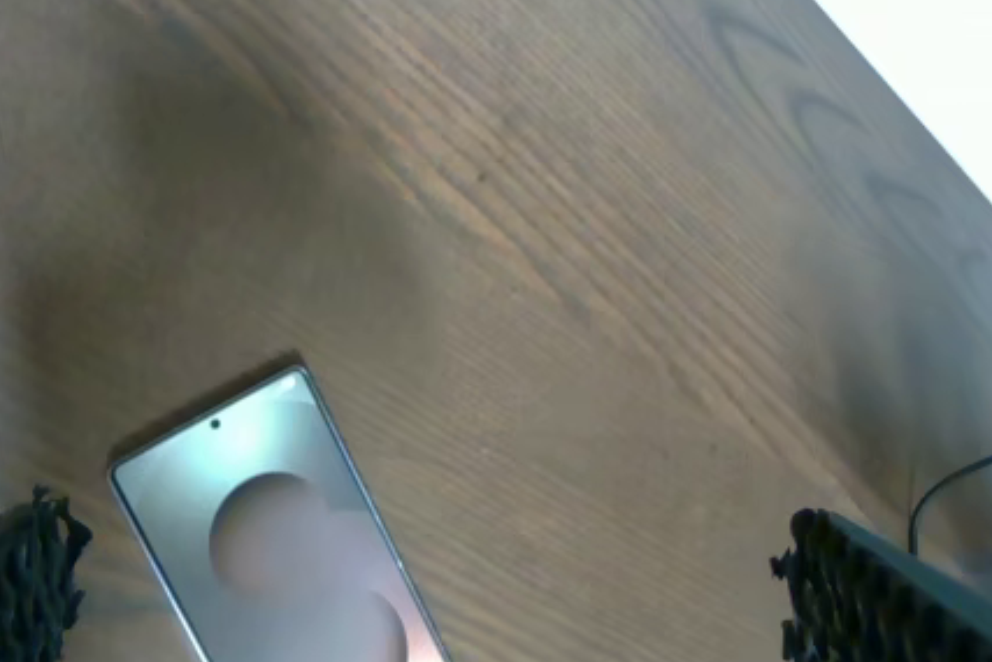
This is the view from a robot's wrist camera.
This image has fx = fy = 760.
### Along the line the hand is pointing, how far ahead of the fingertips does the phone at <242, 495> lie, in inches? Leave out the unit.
5.7

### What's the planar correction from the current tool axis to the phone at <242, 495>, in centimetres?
7.5 to the left, 12.0 down

